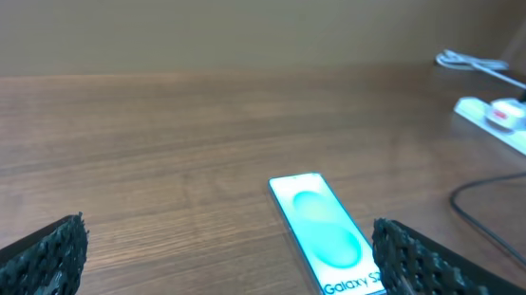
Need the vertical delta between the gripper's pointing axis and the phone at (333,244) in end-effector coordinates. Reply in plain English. For the arm to point straight at the phone at (333,244), its up/down shift in the gripper's own frame is 159 millimetres down.
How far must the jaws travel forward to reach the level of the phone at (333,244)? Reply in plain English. In the pointing direction, the distance still to close between the jaws and the phone at (333,244) is 143 millimetres.
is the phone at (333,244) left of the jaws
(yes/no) No.
